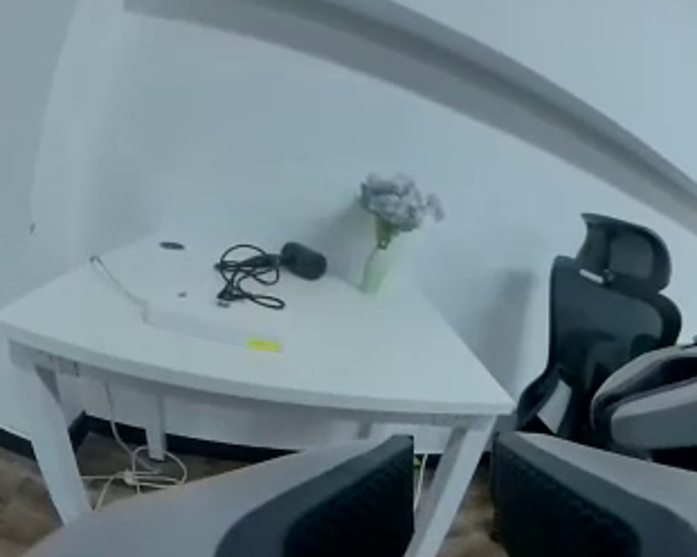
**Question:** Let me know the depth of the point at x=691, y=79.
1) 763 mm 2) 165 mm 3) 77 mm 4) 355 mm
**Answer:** 1

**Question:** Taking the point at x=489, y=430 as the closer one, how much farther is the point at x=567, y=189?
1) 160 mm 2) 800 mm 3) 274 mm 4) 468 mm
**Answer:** 4

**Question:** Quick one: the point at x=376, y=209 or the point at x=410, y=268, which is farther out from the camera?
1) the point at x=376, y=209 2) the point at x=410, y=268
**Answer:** 2

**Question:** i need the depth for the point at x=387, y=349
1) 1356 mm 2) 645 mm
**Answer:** 2

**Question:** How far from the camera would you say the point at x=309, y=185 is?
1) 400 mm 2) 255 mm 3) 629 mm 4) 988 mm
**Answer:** 4

